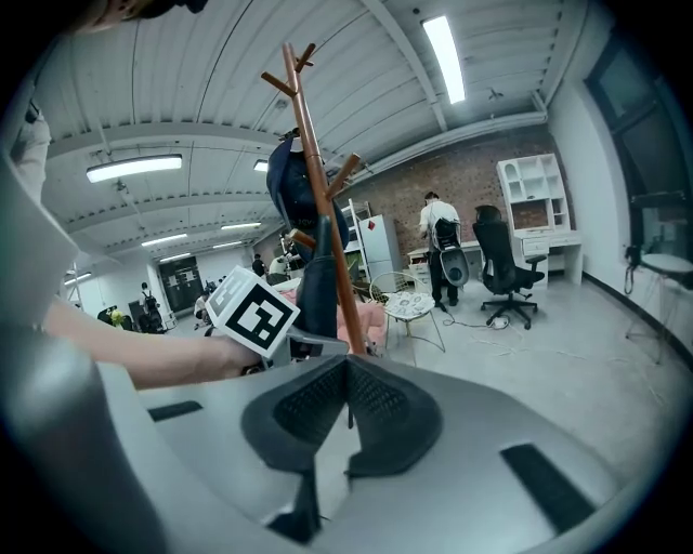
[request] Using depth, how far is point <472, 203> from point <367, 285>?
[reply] ~228 centimeters.
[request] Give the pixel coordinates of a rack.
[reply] <316, 165>
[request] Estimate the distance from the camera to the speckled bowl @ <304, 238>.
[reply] Not in the image.
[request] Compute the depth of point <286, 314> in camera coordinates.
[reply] ~16 centimeters.
